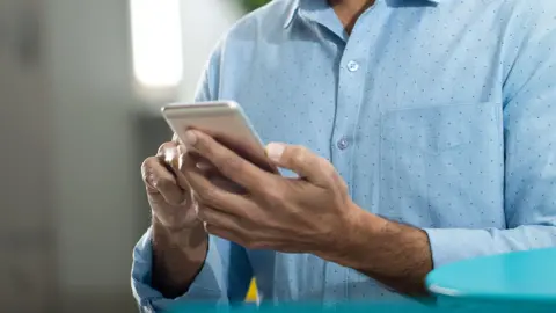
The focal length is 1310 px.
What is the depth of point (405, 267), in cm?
130.9
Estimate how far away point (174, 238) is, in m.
1.43
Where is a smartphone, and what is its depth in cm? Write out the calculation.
Position in the image: (220, 128)
Endpoints: (166, 106), (277, 168)
Apparent size = √((277 - 166)² + (168 - 106)²) = 127 px
True size ≈ 11.6 cm
Distance = focal length × true size / apparent size = 1310 × 11.6 / 127 = 119.7 cm
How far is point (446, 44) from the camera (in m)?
1.44
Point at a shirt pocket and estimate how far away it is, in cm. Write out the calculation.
Position in the image: (439, 160)
Endpoints: (381, 206), (500, 111)
Apparent size = √((500 - 381)² + (206 - 111)²) = 152 px
True size ≈ 16.5 cm
Distance = focal length × true size / apparent size = 1310 × 16.5 / 152 = 142.2 cm
